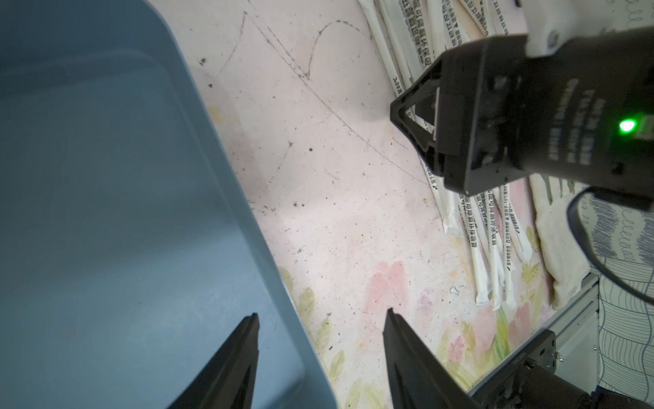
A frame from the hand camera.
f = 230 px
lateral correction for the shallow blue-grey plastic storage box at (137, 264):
Left
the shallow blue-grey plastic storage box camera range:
13.4 centimetres
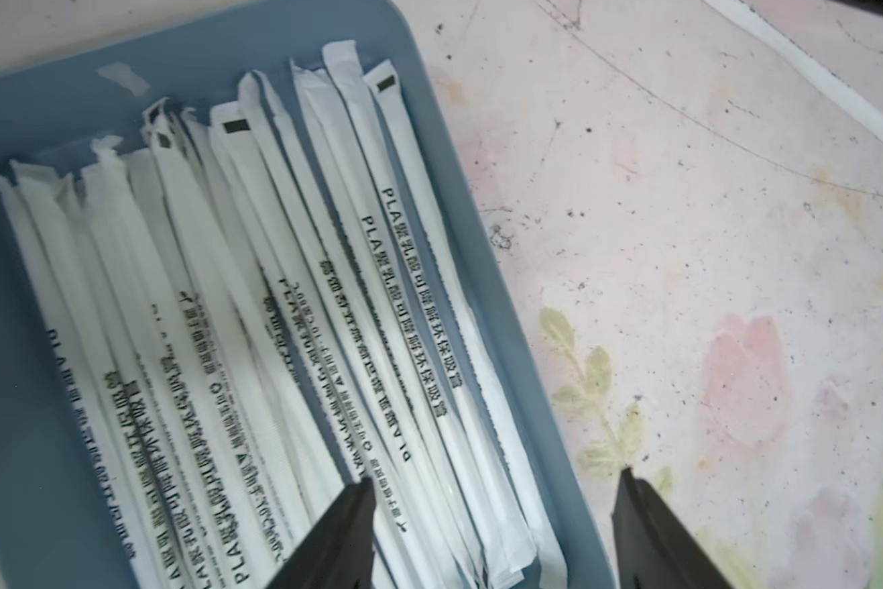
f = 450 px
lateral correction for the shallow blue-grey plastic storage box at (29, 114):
Left
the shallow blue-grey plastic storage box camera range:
16.4 centimetres
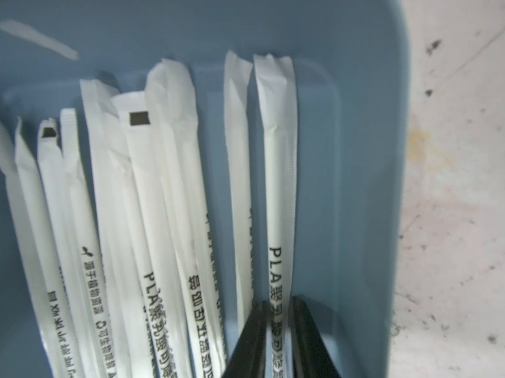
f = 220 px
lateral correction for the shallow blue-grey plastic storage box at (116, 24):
Left
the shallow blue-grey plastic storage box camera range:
6.7 centimetres
